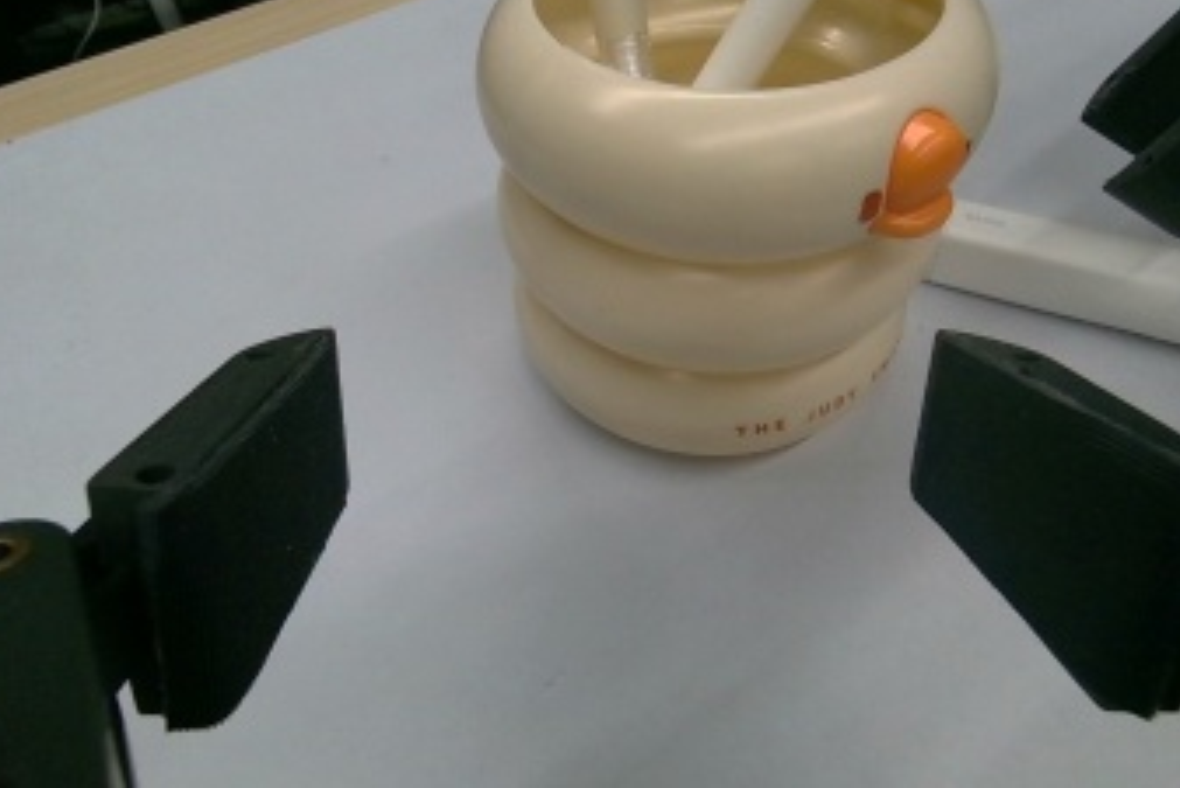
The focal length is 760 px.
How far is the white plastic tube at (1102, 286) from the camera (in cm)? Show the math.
Actual span: about 2.3 cm
Endpoints: (1094, 321), (1114, 236)
Apparent span = sqrt((1114 - 1094)^2 + (321 - 236)^2) = 87 px
Distance = focal length * actual span / apparent span = 760 * 2.3 / 87 = 20.1 cm
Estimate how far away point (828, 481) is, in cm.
18.7
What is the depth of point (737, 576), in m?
0.172
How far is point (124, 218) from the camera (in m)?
0.268
